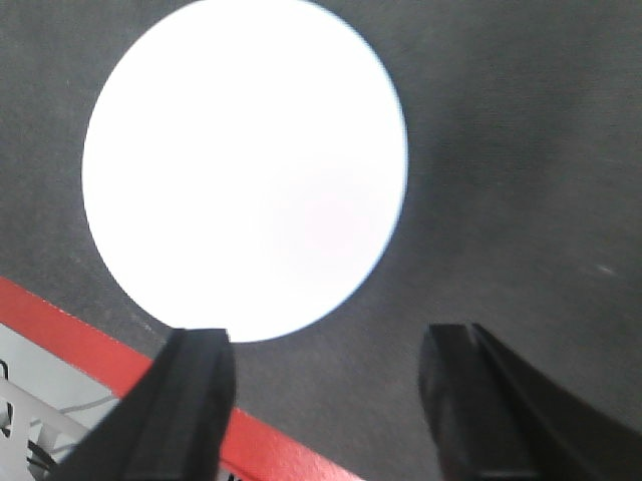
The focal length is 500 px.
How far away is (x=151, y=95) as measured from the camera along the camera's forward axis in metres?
0.296

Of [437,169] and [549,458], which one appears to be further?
[437,169]

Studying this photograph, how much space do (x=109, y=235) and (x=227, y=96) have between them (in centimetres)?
10.6

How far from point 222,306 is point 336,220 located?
7.8 cm

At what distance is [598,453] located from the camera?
6.7 centimetres

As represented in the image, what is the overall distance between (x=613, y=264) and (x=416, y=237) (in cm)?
8.8

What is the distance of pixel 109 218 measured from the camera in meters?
0.292

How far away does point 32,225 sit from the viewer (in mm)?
329

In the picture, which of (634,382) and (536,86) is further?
(536,86)

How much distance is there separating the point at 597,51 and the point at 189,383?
0.238m

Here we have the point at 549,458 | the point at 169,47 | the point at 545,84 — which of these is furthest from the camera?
the point at 169,47

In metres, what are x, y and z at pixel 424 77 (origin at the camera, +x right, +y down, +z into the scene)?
(0.054, -0.076, 0.257)

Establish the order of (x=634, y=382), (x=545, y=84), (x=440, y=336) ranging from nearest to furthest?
(x=440, y=336) < (x=634, y=382) < (x=545, y=84)

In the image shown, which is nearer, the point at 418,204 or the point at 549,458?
the point at 549,458

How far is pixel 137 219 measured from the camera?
0.949 feet

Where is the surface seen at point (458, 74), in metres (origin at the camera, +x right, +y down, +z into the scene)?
(0.070, -0.076, 0.252)

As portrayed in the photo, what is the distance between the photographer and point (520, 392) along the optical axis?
8.4 centimetres

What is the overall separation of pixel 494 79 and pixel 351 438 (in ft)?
0.639

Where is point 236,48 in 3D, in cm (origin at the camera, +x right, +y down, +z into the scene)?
(-4.7, -9.8, 27.8)

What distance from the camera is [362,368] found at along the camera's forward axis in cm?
25.6

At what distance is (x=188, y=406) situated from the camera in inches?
3.30

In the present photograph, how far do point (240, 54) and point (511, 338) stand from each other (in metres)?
0.205

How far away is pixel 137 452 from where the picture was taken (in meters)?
0.074
